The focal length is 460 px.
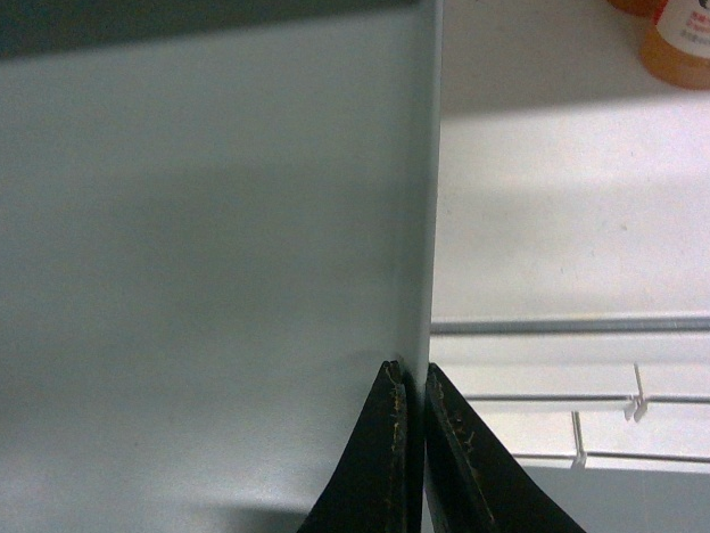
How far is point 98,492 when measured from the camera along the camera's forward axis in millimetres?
111

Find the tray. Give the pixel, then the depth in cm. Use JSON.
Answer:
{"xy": [207, 245], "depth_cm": 12.7}

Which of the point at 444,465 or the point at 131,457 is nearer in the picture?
the point at 444,465

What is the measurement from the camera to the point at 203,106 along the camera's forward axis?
5.63 inches

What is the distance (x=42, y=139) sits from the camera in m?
0.155

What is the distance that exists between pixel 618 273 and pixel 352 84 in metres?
0.166

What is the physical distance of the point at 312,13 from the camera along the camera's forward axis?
0.143m

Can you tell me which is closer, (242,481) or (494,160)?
(242,481)

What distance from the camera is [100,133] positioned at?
150 mm

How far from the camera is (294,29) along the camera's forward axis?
5.63 inches

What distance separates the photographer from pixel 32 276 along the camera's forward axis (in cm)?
13.7

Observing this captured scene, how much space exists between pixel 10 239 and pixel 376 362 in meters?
0.123

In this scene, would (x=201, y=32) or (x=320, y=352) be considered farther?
(x=201, y=32)

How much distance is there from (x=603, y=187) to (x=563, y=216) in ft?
0.094

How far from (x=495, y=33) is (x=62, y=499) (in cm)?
33.9

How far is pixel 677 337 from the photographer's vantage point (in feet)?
0.670

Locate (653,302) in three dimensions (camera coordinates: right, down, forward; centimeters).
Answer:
(14.0, 1.7, 21.1)

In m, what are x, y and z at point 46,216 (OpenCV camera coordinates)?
(-0.096, -0.015, 0.144)
